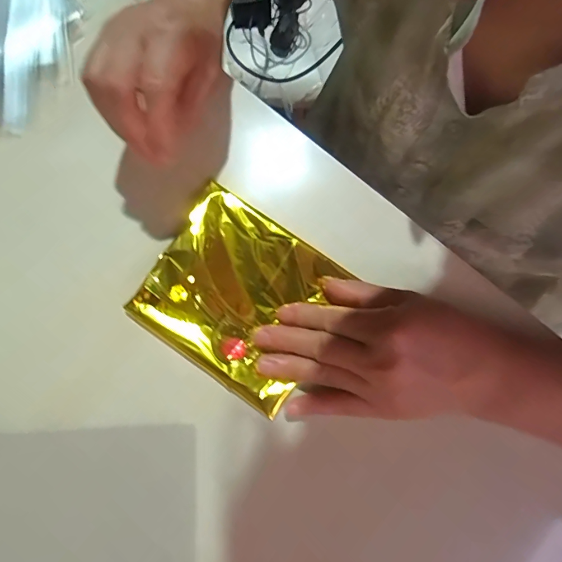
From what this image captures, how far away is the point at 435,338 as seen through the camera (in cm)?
24.3

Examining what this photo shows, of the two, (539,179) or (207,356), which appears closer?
(539,179)

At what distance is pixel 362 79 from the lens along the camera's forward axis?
309mm

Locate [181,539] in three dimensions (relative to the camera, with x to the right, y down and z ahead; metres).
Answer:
(-0.064, 0.166, 0.259)

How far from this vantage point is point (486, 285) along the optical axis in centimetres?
29.9

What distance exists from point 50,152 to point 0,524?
270 millimetres

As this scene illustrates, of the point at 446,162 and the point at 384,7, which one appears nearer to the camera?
the point at 384,7

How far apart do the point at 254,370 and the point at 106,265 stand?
0.451 ft

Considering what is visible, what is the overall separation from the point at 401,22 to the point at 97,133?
0.24 metres

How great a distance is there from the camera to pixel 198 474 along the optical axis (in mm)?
266

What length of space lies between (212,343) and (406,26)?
0.788ft

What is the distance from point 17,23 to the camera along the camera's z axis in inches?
13.17

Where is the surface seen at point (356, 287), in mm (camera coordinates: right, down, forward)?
(52, 4, 276)

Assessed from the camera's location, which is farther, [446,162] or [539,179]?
[446,162]

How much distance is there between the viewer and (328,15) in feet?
2.51

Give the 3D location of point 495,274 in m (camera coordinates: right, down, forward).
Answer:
(0.188, -0.006, 0.353)

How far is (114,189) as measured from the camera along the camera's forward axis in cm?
31.5

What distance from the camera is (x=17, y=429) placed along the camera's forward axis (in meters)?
0.28

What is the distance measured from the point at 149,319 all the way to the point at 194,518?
13.4 centimetres

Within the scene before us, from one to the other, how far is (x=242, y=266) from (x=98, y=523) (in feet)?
0.65

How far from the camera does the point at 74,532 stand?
26.6 cm
